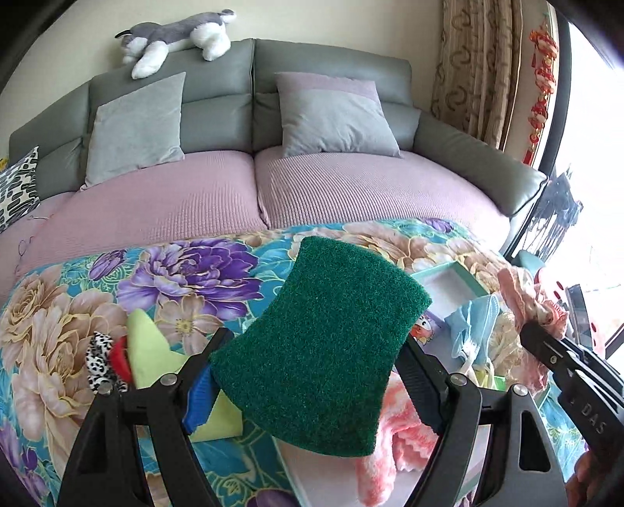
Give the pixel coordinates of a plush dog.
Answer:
(175, 35)

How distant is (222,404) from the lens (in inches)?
6.77

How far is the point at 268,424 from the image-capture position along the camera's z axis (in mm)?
76

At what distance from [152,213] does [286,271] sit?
317 millimetres

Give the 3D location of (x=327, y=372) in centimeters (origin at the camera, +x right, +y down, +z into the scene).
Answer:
(0.6, 4.0, 8.5)

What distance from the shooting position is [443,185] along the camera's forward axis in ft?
1.950

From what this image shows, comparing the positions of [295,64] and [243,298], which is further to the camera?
[295,64]

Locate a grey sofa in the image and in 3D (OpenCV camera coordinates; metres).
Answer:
(332, 70), at (0.088, -0.824, 0.741)

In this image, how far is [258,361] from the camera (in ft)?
0.293

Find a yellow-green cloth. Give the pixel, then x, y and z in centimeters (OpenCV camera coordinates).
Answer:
(148, 351), at (-13.9, 7.0, 16.1)

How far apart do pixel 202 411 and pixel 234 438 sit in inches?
5.11

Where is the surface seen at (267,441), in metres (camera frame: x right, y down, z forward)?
(-0.036, 0.143, 0.158)

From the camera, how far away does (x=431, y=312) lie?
0.261m

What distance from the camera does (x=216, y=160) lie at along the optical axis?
2.065ft

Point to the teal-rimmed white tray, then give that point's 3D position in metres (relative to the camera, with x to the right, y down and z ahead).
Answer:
[440,268], at (0.175, 0.000, 0.289)

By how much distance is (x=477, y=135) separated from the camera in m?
0.841

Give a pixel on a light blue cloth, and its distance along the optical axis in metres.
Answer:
(472, 323), 0.198 metres

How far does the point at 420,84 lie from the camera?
3.518 feet

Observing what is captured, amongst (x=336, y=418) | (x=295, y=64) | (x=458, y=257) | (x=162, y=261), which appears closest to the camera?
(x=336, y=418)

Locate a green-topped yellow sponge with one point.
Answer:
(323, 351)

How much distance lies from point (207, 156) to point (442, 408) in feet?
2.668

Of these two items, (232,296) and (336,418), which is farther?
(232,296)

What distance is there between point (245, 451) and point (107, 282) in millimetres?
293
